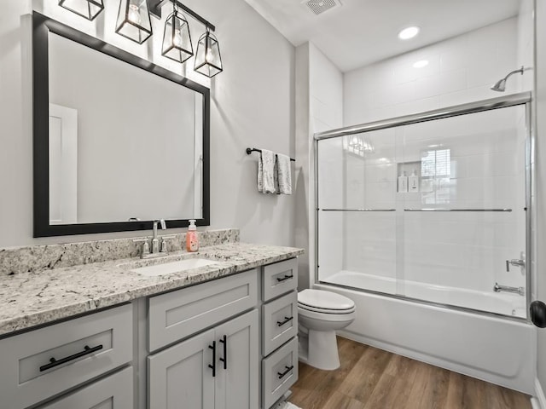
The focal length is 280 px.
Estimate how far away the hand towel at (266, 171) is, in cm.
211.3
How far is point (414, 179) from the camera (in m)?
2.66
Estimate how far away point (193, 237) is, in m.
1.57
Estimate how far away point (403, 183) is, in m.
2.71
